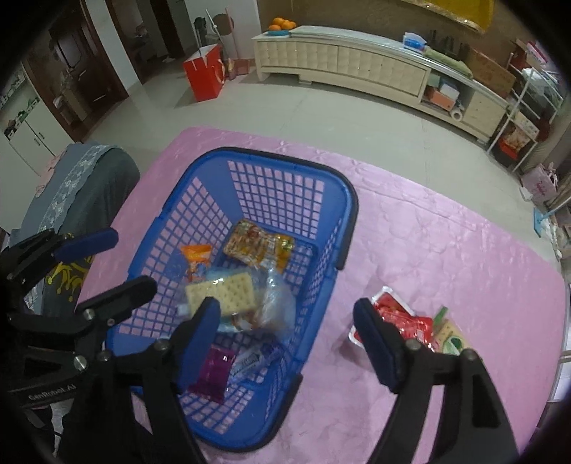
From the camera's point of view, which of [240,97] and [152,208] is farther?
[240,97]

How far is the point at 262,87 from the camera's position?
1260 mm

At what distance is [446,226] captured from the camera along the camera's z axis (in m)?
0.297

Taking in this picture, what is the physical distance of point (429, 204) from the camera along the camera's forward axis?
1.036 ft

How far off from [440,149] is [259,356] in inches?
52.63

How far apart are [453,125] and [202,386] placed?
1.780 metres

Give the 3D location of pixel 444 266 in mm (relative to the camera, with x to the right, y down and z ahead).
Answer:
(246, 37, 273)

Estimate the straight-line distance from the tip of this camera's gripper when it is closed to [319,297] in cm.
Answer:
3.4

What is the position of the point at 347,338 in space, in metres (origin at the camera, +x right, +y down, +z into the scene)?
(0.077, 0.121, 0.251)

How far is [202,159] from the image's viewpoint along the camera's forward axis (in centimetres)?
21.9

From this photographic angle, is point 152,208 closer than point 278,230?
No

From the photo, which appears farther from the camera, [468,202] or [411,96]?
[411,96]

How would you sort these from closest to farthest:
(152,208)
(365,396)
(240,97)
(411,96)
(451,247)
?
1. (365,396)
2. (451,247)
3. (152,208)
4. (411,96)
5. (240,97)

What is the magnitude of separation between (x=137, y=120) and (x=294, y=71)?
4.455 ft

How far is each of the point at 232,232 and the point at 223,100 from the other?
1380mm

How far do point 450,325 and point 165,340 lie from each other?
0.325 meters

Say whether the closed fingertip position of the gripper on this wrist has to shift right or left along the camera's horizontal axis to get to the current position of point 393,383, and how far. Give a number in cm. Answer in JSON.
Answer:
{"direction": "right", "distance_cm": 3.8}

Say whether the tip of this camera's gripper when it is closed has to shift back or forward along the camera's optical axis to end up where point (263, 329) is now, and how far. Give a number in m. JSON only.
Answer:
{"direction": "forward", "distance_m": 0.103}

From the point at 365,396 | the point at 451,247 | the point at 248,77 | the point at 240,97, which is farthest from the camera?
the point at 248,77

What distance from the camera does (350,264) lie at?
11.38 inches

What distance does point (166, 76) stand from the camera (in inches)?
67.74

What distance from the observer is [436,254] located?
0.923ft

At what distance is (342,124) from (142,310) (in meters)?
1.193

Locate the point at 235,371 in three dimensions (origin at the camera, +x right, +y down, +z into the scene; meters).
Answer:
(-0.062, 0.154, 0.225)

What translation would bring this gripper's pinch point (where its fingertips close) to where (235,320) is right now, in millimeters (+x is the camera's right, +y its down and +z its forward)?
(-59, 52, 104)

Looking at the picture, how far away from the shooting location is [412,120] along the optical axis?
1.033m

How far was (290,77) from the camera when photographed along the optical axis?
4.225 feet
